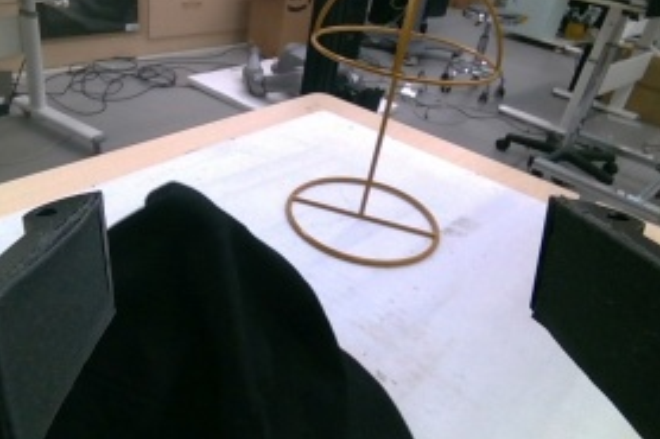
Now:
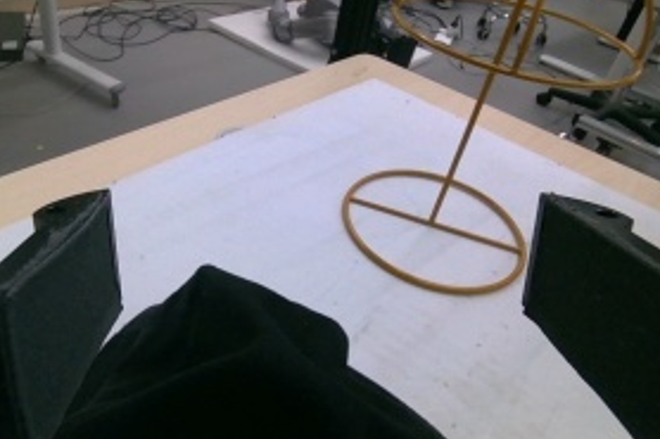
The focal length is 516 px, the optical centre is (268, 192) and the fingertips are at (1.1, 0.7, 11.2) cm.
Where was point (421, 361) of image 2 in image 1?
[342, 311]
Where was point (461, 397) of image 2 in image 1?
[373, 335]
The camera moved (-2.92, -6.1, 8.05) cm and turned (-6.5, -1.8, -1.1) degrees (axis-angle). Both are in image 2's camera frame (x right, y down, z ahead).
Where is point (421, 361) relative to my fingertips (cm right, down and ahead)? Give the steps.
Same point in image 1: (342, 311)
Lens distortion: small
Without the rotation = (342, 311) rotated by (6.5, 1.8, 1.1) degrees = (355, 253)
Shift in y = 253 − 361 = -108 px
Pixels from centre = 253 − 192 = 61 px
Depth = (focal length × move down − pixels from centre × move ahead) / shift = (516 × (-6.1) − 61 × 8.05) / (-108) = (-3147.6 − 491.05) / (-108) = -3638.65 / (-108) = 33.7 cm
Right of the camera = (x − centre x) × depth / focal length = (421 − 268) × 33.7 / 516 = 10.0 cm
Down from the camera = (y − centre y) × depth / focal length = (361 − 192) × 33.7 / 516 = 11.0 cm
Offset = (right, down, depth) − fingertips = (10.0, 11.0, 33.7) − (1.1, 0.7, 11.2) = (8.9, 10.3, 22.5) cm
Between the fingers? no
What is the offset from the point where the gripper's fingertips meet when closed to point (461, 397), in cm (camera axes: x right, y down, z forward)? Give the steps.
Same point in image 1: (373, 335)
Lens distortion: small
Without the rotation = (373, 335) rotated by (6.5, 1.8, 1.1) degrees = (385, 276)
Shift in y = 276 − 397 = -121 px
Pixels from centre = 276 − 192 = 84 px
Depth = (focal length × move down − pixels from centre × move ahead) / shift = (516 × (-6.1) − 84 × 8.05) / (-121) = (-3147.6 − 676.2) / (-121) = -3823.8 / (-121) = 31.6 cm
Right of the camera ≈ 12.0 cm
Down from the camera ≈ 12.7 cm
Offset = (right, down, depth) − fingertips = (12.0, 12.7, 31.6) − (1.1, 0.7, 11.2) = (10.9, 12.0, 20.4) cm
Between the fingers? no
